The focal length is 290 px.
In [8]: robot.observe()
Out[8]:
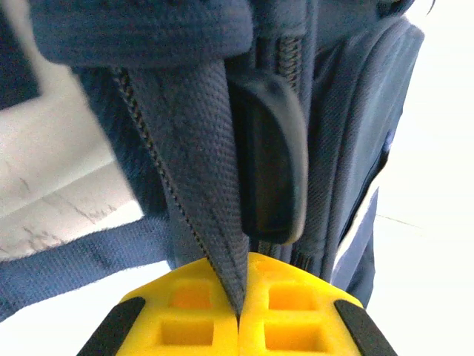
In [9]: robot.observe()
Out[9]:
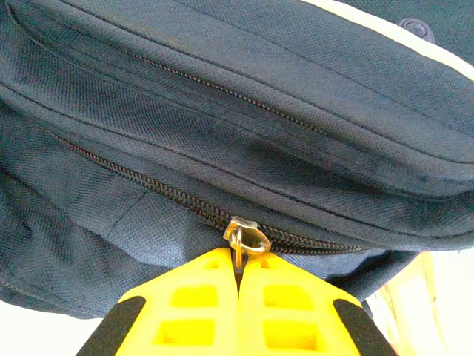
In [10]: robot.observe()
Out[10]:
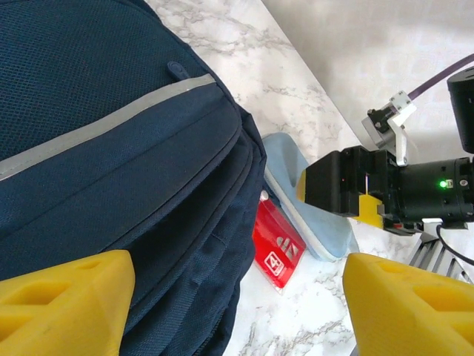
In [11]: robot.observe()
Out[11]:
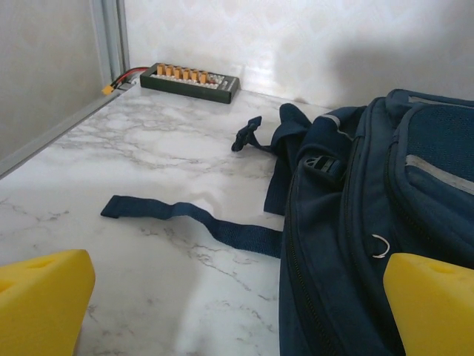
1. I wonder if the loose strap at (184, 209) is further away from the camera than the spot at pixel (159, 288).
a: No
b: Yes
b
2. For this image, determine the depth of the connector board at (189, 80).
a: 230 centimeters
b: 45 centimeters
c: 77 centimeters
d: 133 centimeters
b
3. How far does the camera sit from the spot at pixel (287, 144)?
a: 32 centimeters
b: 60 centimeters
a
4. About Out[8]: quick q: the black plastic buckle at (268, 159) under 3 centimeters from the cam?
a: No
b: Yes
a
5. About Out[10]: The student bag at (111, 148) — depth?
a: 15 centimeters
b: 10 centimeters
a
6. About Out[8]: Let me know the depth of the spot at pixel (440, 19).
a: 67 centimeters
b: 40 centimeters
b
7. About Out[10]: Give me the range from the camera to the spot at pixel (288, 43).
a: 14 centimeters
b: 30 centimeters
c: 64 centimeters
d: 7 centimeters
c
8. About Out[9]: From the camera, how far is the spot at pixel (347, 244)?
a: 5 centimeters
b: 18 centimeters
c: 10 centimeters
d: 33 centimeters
c
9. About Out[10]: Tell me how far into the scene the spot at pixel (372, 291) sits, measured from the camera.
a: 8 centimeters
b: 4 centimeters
a
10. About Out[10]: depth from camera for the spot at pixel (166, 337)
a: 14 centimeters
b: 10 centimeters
a
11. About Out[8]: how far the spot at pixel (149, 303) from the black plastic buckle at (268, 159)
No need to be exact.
4 centimeters
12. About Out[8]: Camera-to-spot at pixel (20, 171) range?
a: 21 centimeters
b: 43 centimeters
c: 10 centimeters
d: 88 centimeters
c
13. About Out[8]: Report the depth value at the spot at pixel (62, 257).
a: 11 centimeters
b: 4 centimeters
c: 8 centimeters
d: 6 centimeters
a
